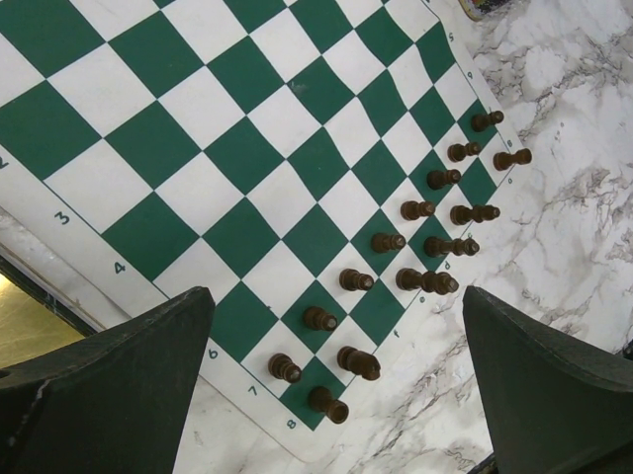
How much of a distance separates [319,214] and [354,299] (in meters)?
0.067

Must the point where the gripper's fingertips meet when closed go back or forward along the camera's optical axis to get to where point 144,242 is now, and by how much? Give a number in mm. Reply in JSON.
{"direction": "forward", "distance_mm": 101}

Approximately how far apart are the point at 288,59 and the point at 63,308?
0.656 feet

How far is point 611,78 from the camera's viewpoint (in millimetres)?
472

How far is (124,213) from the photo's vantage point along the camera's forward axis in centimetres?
24.6

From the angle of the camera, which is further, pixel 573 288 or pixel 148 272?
pixel 573 288

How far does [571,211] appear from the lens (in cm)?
43.2

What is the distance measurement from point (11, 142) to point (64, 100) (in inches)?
1.30

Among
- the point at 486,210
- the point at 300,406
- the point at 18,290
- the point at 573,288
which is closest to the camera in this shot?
the point at 18,290

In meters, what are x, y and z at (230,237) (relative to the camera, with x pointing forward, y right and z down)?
(0.271, -0.052, 0.000)

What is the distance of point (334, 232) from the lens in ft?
0.997

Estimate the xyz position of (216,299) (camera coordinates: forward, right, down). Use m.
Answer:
(0.267, -0.060, 0.038)

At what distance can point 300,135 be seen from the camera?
0.293 m

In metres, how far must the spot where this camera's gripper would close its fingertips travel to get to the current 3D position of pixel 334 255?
0.155

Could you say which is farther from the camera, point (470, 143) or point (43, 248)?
point (470, 143)

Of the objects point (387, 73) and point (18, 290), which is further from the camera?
point (387, 73)

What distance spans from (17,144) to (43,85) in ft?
0.109

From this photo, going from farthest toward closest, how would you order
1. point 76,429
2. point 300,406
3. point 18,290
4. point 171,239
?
1. point 300,406
2. point 171,239
3. point 18,290
4. point 76,429

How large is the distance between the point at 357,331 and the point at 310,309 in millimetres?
45

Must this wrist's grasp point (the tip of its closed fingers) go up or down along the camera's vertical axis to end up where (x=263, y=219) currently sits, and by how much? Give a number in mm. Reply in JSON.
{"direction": "up", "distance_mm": 32}

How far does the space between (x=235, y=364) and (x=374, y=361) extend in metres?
0.088

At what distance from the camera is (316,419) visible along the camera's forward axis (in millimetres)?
295

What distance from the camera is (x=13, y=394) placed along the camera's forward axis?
67 mm

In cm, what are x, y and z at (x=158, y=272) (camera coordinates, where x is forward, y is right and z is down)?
(25.3, -8.9, 2.0)

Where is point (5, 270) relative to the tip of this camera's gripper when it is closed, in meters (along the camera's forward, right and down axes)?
(0.033, -0.131, -0.007)

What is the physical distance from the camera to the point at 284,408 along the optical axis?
28.5 centimetres

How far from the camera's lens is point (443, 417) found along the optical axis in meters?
0.348
